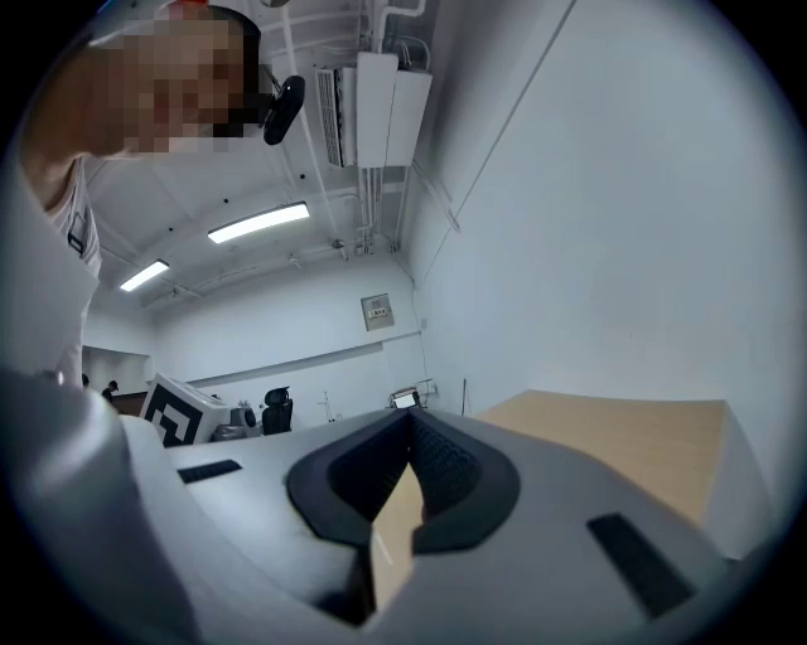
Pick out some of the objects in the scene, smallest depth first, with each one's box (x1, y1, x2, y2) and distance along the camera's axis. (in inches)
- black office chair: [262, 387, 293, 435]; 52.8 in
- ceiling light: [208, 203, 309, 243]; 64.6 in

